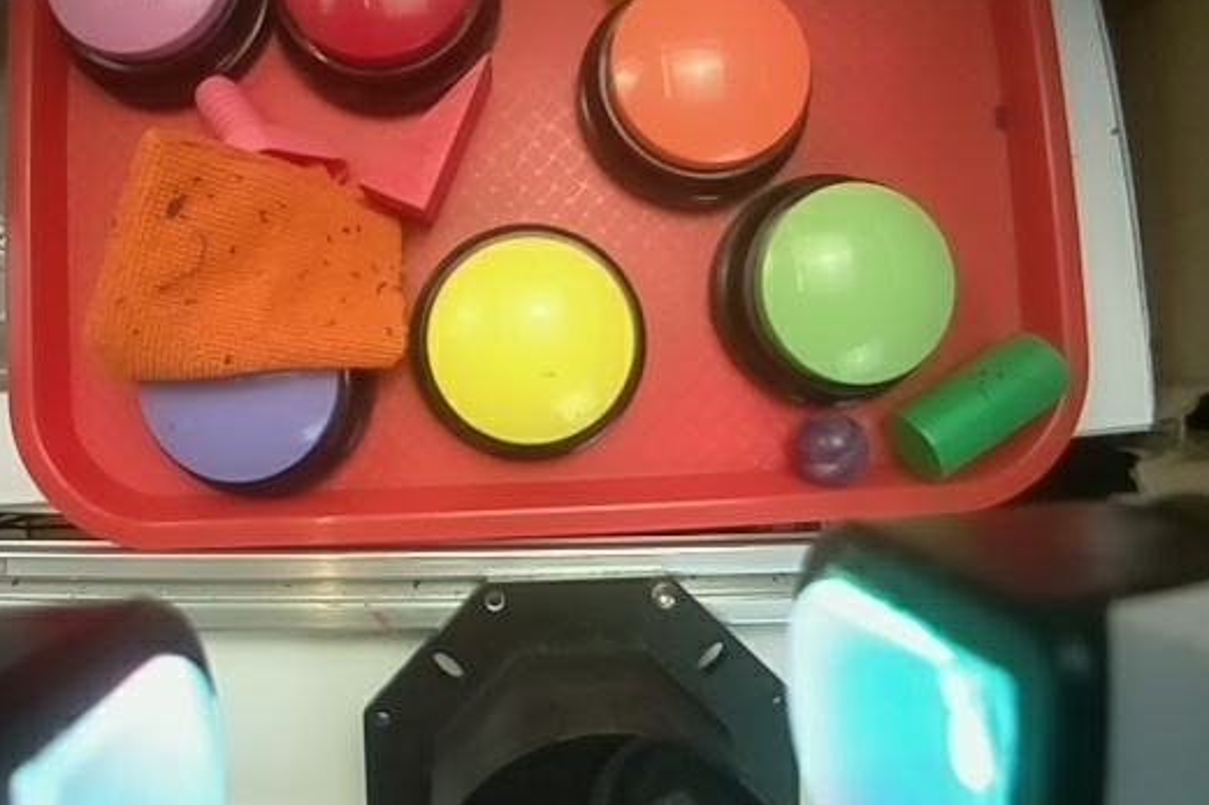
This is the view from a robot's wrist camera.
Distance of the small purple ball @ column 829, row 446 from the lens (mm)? Estimated at 288 mm.
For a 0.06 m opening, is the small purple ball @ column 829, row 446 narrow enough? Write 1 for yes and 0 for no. 1
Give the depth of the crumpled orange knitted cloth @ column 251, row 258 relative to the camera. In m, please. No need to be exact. The depth is 0.25 m.
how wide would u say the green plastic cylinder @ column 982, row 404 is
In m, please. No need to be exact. I'd say 0.03 m.
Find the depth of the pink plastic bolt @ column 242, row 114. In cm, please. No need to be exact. The pink plastic bolt @ column 242, row 114 sits about 30 cm away.
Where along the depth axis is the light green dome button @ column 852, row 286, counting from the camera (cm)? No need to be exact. The depth is 27 cm.
